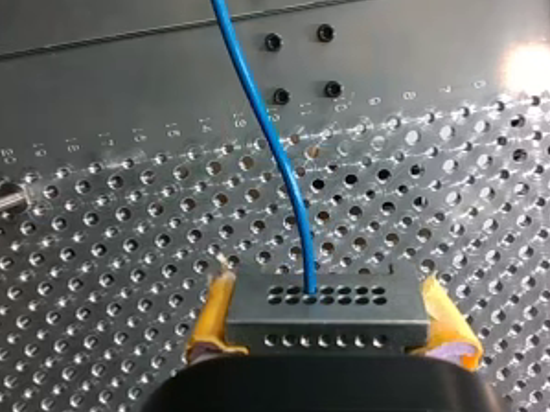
Operator: Estimate the real-world distance between the spot at pixel 515,400 and the spot at pixel 166,374. [meters]
Robot: 0.231
Operator: the spot at pixel 256,6 further than 0.2 m from cam
True or false?
Robot: True.
Operator: Is the gap between the camera and the spot at pixel 166,374 smaller than 0.2 m? True or false?
Robot: False.
